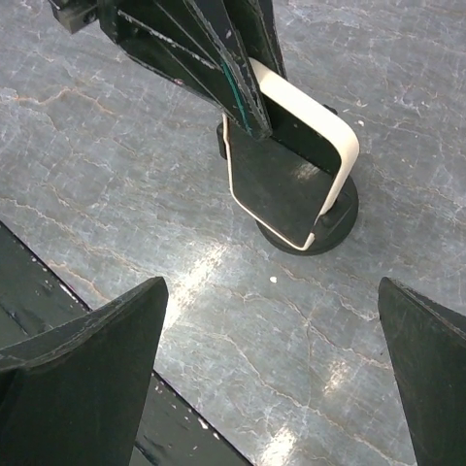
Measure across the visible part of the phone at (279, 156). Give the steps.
Actual size ~ 7.9 cm
Edge pixels: (223, 118), (336, 196)
Size in the image = sqrt((336 - 223)**2 + (196 - 118)**2) = 137 px
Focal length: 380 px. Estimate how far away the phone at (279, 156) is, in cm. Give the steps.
Distance = focal length * actual size / size in the image = 380 * 7.9 / 137 = 21.9 cm
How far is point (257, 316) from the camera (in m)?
0.39
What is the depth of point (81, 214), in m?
0.44
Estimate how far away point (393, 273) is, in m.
0.39
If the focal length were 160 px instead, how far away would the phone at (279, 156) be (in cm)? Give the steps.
Distance = focal length * actual size / size in the image = 160 * 7.9 / 137 = 9.2 cm
